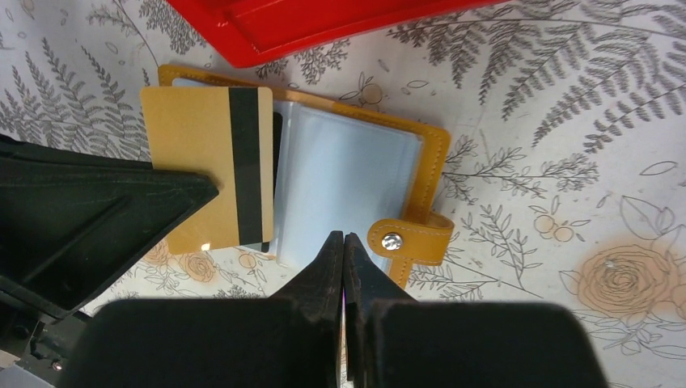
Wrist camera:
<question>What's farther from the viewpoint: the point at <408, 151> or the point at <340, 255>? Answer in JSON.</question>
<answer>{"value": "point at <408, 151>"}</answer>
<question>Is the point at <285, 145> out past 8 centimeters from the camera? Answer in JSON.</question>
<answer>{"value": true}</answer>
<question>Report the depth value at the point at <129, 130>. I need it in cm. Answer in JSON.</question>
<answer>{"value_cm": 21.7}</answer>
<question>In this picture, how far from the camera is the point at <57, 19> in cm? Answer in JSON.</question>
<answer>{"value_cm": 20.2}</answer>
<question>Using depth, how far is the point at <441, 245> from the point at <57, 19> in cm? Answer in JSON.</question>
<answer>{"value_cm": 25.0}</answer>
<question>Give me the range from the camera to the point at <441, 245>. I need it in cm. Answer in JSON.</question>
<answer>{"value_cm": 16.4}</answer>
